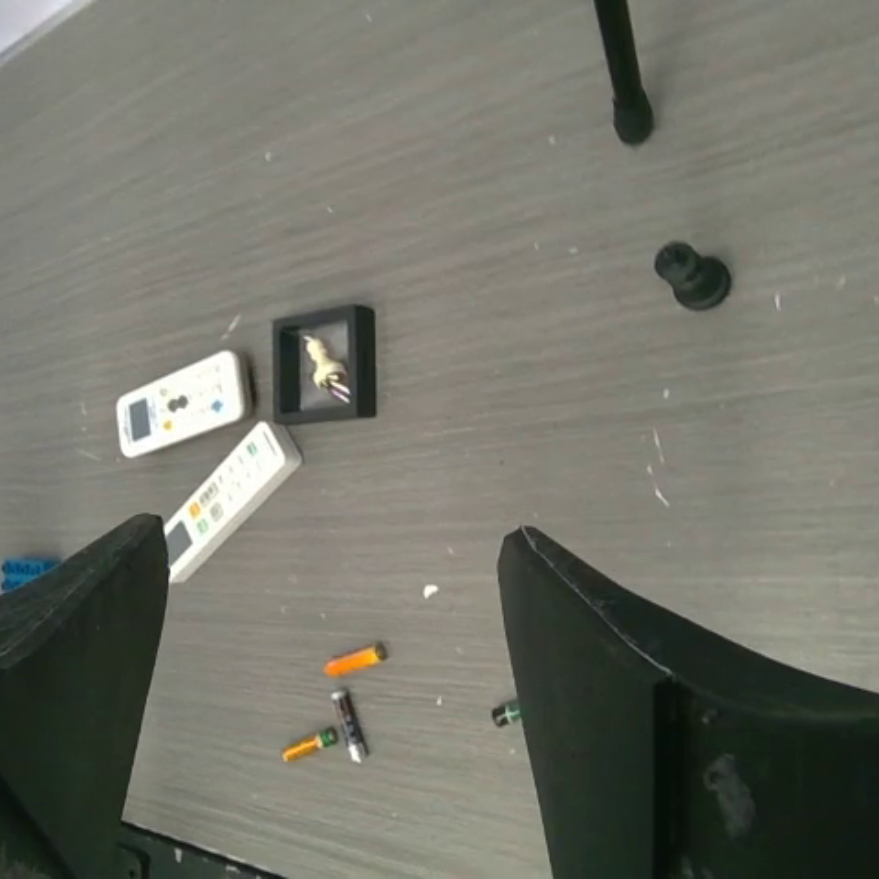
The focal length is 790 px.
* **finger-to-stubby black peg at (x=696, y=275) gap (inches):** 10.3
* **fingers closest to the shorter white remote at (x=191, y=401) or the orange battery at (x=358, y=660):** orange battery
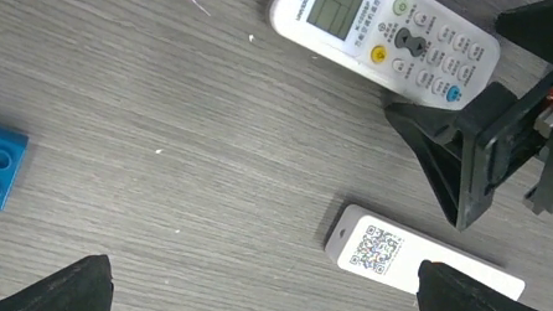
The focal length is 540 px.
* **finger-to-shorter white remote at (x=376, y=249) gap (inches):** 6.9
